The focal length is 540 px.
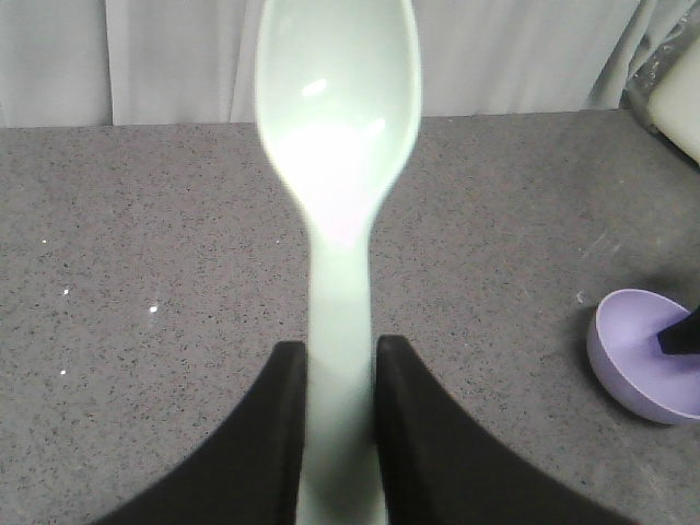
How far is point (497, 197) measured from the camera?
2.240 feet

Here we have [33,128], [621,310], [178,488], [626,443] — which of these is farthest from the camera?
[33,128]

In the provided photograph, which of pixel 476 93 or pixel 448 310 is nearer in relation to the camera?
pixel 448 310

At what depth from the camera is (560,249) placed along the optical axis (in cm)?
64.2

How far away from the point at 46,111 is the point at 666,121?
863mm

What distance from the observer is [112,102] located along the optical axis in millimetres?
600

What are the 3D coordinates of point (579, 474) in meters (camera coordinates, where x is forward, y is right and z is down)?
(0.455, 0.204, 0.198)

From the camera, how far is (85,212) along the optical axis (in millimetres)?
525

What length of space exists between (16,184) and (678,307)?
665mm

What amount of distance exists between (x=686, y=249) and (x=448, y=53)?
0.399m

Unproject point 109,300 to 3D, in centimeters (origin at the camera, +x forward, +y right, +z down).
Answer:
(46.8, -19.6, 5.3)

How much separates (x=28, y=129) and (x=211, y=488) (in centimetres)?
62.1

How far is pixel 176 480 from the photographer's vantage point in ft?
0.218

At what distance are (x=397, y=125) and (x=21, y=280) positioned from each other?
439 millimetres

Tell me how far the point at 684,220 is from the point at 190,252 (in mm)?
653

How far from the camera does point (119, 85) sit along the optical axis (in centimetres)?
58.4

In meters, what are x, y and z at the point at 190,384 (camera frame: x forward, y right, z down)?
(0.433, -0.117, 0.117)

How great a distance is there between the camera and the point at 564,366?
0.528 metres

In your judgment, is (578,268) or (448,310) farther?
(578,268)

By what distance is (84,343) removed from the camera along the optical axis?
1.436 ft

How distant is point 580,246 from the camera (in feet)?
2.143

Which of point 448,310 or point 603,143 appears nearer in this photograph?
point 448,310

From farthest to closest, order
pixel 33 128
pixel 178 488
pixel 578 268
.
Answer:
pixel 578 268 > pixel 33 128 > pixel 178 488
